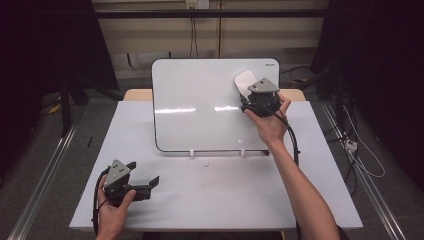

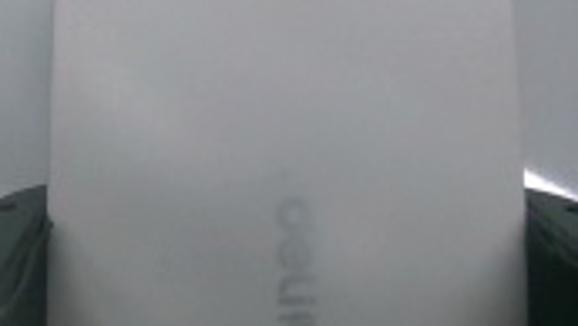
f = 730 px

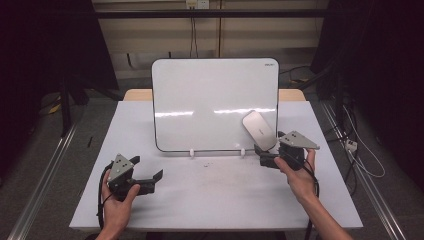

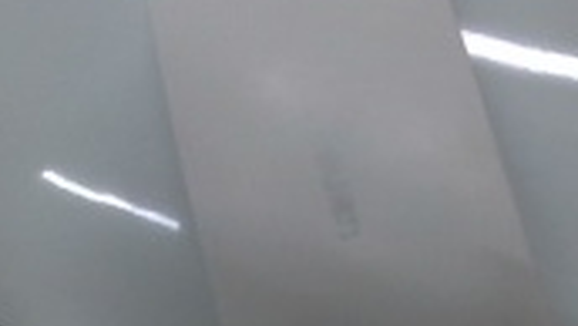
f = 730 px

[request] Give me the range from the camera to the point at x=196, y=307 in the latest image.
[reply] around 17.1 cm
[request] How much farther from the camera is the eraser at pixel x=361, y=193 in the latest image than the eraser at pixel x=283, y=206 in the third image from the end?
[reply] 7.7 cm
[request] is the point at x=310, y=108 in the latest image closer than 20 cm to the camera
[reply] yes
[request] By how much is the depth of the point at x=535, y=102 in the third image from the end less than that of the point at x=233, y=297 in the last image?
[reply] 3.1 cm
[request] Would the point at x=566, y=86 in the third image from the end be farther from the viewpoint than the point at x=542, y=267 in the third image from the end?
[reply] yes
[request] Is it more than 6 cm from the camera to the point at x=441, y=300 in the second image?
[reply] yes
